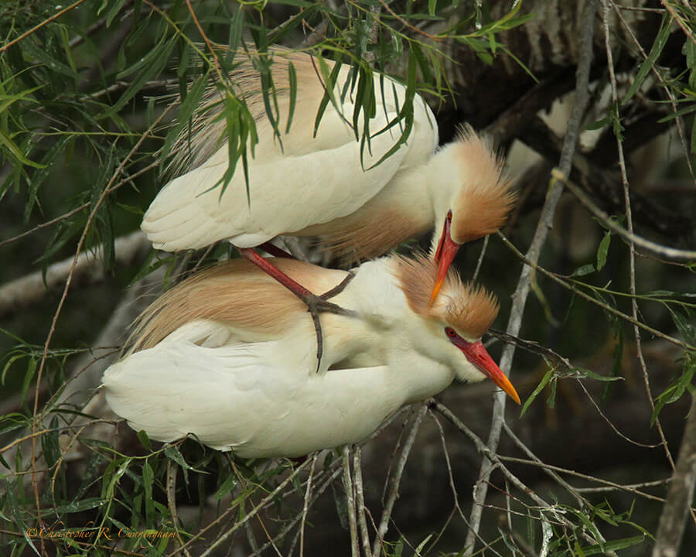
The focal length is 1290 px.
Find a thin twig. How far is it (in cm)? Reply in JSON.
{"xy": [503, 467], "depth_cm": 97.4}
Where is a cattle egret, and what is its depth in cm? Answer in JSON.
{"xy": [270, 367], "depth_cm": 96.3}
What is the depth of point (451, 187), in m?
1.070
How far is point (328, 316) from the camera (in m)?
0.996
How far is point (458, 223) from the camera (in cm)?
106.1
